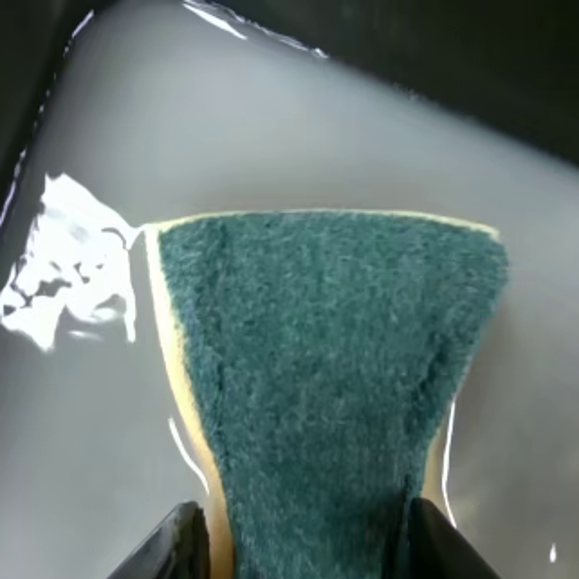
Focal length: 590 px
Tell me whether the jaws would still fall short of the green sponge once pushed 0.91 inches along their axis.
no
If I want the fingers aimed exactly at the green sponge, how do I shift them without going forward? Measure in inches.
right by 0.1, then up by 1.4
